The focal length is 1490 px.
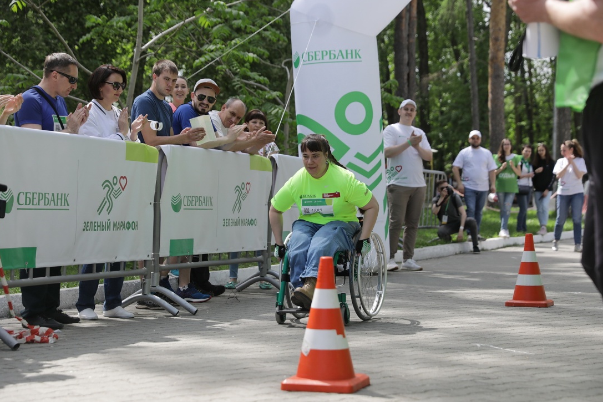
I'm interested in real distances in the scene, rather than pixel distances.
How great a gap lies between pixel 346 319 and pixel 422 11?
59.1m

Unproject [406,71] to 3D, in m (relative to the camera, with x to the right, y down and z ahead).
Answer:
(2.78, -3.41, 39.22)

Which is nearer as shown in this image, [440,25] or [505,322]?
[505,322]

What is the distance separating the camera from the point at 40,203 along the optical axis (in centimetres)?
1140

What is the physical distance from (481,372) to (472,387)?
0.73 meters

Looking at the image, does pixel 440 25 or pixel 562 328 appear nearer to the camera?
pixel 562 328

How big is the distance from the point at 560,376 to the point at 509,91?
230 feet

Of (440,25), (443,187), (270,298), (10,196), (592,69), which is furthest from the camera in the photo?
(440,25)

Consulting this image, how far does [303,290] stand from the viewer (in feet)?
38.1

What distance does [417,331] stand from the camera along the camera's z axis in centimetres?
1159

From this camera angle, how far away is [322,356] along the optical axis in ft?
25.3

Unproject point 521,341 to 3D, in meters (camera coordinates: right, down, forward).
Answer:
(1.58, 1.01, 10.73)

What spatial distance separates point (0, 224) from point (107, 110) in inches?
120

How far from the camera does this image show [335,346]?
7747 millimetres

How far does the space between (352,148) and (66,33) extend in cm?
2034

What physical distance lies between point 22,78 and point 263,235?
27.2 feet

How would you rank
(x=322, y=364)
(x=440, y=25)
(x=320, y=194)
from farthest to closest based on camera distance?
(x=440, y=25)
(x=320, y=194)
(x=322, y=364)

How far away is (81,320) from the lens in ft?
42.4

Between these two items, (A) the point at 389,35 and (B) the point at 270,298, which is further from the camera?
(A) the point at 389,35

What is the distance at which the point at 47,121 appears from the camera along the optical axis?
40.6ft

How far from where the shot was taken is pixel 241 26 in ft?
84.0

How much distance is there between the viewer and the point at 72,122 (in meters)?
12.3

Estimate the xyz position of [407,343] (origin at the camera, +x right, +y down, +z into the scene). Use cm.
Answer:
(75, 101, 1059)
